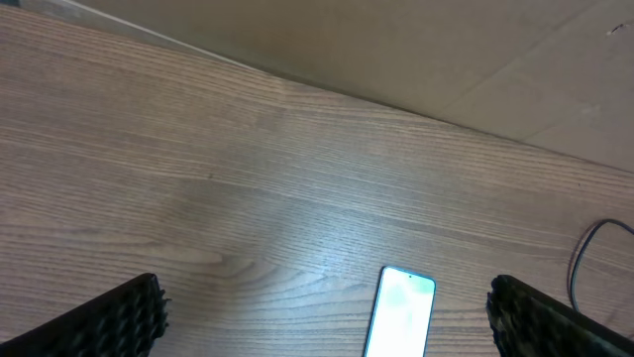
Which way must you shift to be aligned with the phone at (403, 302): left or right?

right

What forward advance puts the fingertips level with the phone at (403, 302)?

22.9 centimeters

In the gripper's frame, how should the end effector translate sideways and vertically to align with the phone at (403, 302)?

right by 11.1 centimeters; down by 25.1 centimeters

